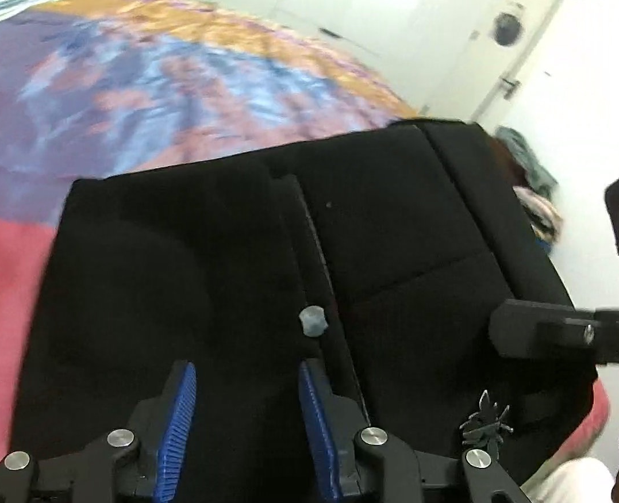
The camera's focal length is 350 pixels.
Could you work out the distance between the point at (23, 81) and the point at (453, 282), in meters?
About 0.525 meters
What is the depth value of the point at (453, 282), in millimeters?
About 152 millimeters
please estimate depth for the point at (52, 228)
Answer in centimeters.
About 21.9 centimeters
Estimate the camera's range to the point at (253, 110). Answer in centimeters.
About 52.8 centimeters
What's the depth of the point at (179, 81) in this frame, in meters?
About 0.491 meters
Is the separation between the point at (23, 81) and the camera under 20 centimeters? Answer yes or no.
No
